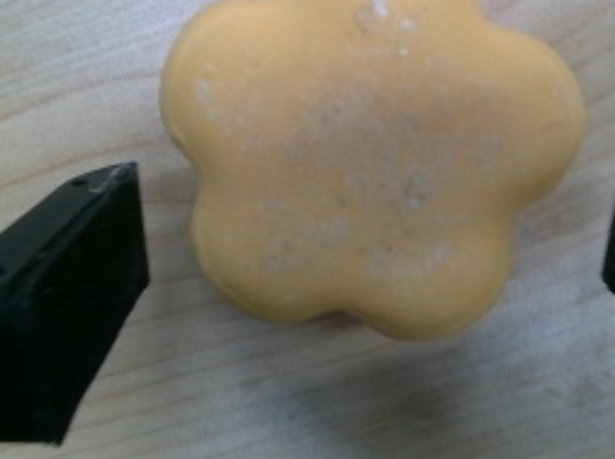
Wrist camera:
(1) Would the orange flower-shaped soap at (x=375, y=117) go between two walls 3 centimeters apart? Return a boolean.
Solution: False
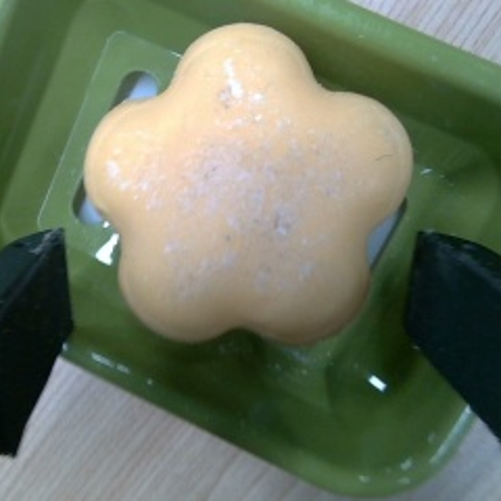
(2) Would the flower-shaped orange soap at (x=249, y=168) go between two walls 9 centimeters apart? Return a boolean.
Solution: True
